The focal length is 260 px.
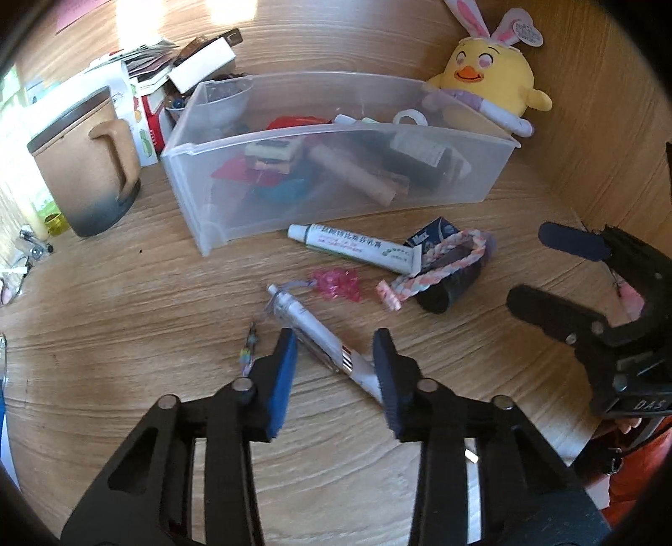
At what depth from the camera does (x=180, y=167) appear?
0.330 ft

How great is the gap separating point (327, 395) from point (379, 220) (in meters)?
0.127

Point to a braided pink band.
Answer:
(437,269)

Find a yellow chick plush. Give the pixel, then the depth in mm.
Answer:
(491, 75), 217 mm

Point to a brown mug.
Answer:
(85, 167)

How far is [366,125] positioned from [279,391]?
0.129 meters

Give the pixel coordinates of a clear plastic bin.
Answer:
(496, 172)

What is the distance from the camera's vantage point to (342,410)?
0.110m

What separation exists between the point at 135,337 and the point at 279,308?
94 mm

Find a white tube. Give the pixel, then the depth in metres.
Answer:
(357,246), 0.153 metres

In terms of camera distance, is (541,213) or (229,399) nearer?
(229,399)

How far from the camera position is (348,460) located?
0.095m

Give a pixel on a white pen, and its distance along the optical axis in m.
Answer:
(318,333), 0.123 m

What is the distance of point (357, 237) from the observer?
0.508 feet

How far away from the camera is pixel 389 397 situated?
8.0 cm

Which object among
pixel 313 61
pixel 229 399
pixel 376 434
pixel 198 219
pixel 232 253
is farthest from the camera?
pixel 313 61

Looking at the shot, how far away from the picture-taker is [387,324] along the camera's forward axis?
0.139 metres

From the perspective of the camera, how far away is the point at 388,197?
0.582 ft

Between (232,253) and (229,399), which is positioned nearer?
(229,399)

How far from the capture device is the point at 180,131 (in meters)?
0.106

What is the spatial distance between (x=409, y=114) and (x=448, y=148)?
0.423 ft

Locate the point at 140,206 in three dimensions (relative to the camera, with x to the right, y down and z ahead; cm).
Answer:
(-17.6, -5.9, 17.9)

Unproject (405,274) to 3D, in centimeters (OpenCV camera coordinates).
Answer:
(4.2, 0.1, 15.3)
